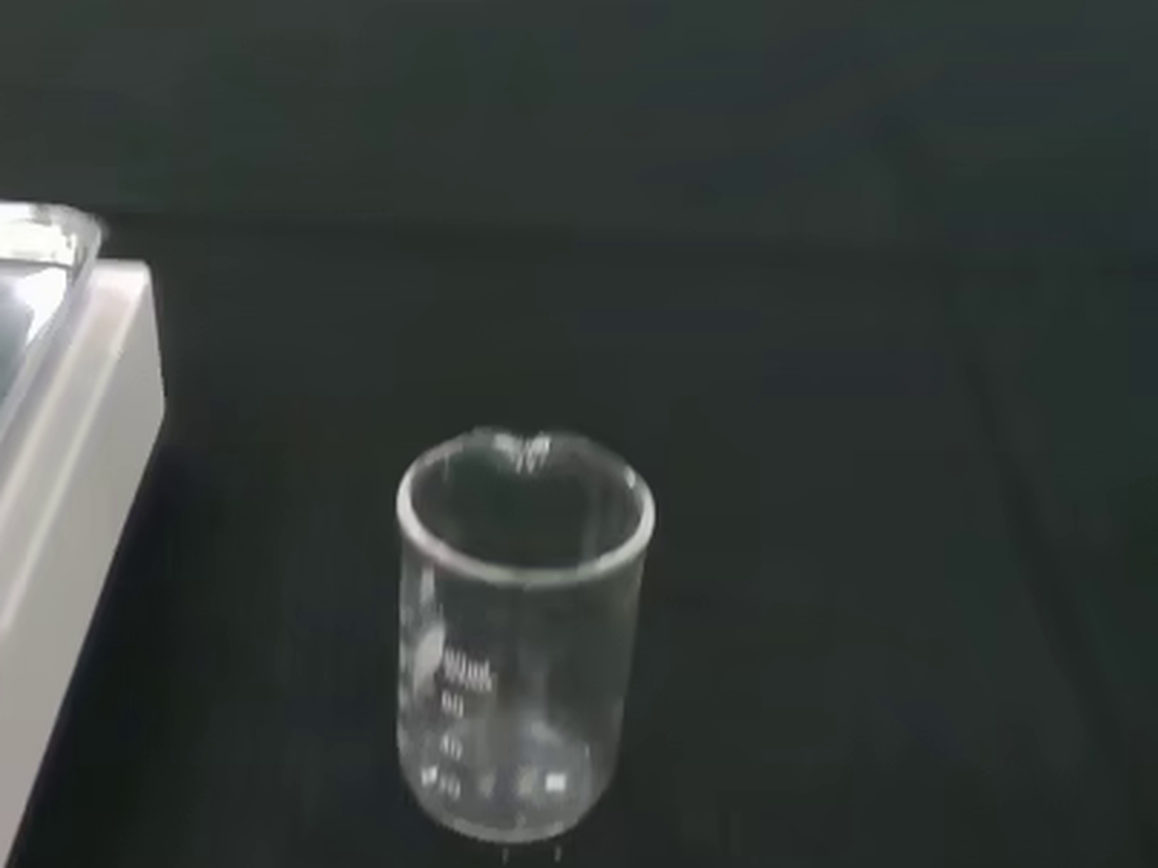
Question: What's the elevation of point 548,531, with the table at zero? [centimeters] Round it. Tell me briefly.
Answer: It's 5 centimetres up.

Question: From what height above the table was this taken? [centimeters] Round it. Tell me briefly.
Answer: It's 29 centimetres up.

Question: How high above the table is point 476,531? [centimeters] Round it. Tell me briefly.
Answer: It's 5 centimetres up.

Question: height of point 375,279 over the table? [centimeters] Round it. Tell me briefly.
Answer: It's 0 centimetres up.

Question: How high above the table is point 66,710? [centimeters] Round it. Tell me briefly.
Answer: It's 0 centimetres up.

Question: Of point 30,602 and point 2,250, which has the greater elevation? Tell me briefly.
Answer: It's point 2,250.

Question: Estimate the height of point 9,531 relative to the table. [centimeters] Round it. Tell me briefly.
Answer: Its height is 6 centimetres.

